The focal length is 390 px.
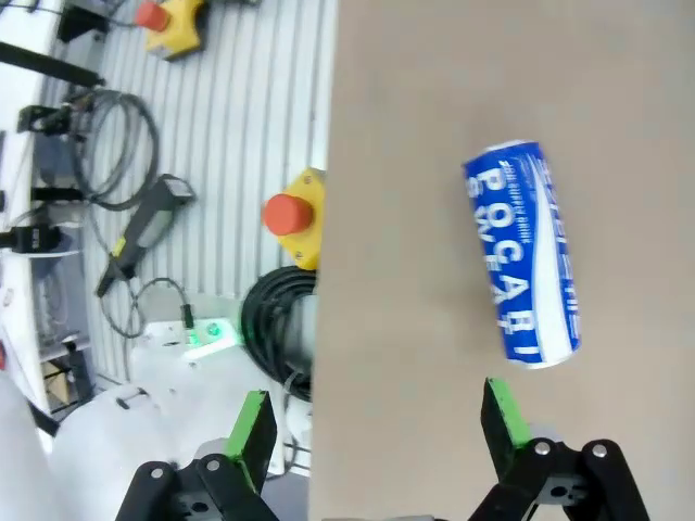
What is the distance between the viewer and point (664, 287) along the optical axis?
0.220 metres

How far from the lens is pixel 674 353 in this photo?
0.220 metres

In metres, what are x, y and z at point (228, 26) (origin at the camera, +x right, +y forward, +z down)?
(-0.161, 0.457, -0.336)

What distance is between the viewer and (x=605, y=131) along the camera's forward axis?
22.4 centimetres

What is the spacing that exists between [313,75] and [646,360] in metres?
0.447

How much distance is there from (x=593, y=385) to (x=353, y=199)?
237mm

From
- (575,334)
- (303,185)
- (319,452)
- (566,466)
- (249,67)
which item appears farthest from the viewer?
(249,67)

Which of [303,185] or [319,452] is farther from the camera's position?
[303,185]

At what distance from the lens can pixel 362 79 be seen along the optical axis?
281 mm

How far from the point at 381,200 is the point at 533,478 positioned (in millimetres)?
234

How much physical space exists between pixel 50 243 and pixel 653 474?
91.1 centimetres

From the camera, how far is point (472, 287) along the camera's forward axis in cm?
27.2

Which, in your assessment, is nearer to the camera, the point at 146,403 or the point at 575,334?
the point at 575,334

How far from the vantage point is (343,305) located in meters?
0.308

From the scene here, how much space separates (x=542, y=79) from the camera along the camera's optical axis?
9.26 inches

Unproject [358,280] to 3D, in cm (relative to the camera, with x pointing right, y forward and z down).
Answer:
(1.1, 30.1, 1.0)

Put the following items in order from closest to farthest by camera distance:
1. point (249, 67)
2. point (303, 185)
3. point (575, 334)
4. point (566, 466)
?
point (566, 466) < point (575, 334) < point (303, 185) < point (249, 67)

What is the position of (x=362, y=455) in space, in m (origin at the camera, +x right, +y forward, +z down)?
(0.016, 0.318, 0.165)

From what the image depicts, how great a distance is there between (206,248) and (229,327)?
0.110 metres

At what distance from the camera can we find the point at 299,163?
0.441 m

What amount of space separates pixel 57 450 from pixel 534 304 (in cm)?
40.5

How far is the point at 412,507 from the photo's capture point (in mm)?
309

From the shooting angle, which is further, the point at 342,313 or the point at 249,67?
the point at 249,67
